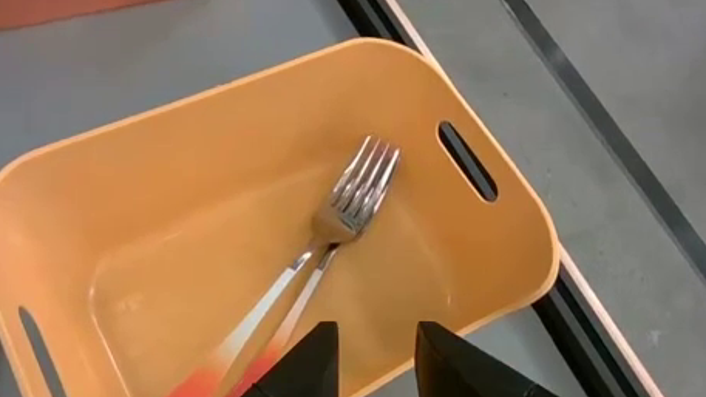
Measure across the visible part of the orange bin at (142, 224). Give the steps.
Real size: about 20.8 cm
Edges: (4, 342), (513, 165)
Size in pixels = sqrt((513 - 4)^2 + (342 - 165)^2) = 539 px
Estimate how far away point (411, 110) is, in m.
0.256
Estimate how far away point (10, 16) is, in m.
0.293
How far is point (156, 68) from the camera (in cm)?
30.7
